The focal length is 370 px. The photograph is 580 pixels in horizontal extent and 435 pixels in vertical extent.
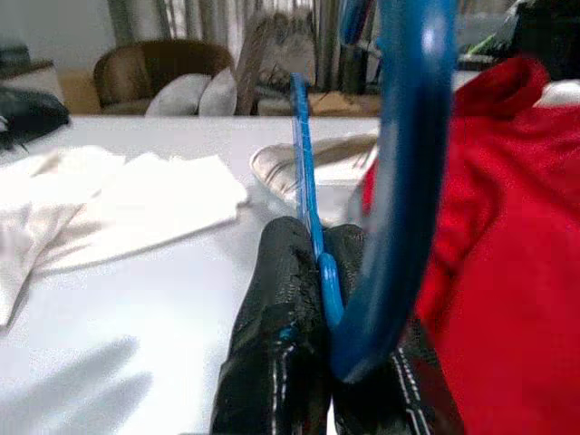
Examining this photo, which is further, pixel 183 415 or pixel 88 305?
pixel 88 305

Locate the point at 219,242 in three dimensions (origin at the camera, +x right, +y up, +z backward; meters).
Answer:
(-0.067, -0.025, -0.355)

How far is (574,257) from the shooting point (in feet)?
0.542

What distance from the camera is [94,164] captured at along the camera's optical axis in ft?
1.259

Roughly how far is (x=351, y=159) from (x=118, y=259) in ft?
0.790

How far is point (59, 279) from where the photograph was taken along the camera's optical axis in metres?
0.306

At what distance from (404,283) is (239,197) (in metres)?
0.390

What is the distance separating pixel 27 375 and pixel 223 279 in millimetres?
142

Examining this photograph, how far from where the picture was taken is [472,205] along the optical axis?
207 millimetres

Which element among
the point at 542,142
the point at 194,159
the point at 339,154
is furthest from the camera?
the point at 194,159

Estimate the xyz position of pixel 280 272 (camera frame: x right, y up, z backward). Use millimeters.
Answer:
(-2, -10, -66)

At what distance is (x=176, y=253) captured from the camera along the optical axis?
33.9 centimetres

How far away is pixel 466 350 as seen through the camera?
14.4cm

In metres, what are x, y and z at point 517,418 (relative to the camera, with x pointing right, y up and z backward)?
(0.077, -0.067, -0.123)

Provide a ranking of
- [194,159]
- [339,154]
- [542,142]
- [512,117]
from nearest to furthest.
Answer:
[542,142], [512,117], [339,154], [194,159]

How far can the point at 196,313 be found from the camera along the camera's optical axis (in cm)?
27.6

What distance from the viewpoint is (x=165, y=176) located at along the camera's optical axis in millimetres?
422

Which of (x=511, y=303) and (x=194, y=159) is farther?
(x=194, y=159)

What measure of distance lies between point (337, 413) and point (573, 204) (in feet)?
0.655

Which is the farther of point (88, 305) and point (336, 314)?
point (88, 305)

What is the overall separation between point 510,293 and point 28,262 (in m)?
0.333

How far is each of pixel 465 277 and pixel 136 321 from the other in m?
0.223

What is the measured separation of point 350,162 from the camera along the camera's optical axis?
0.366 m
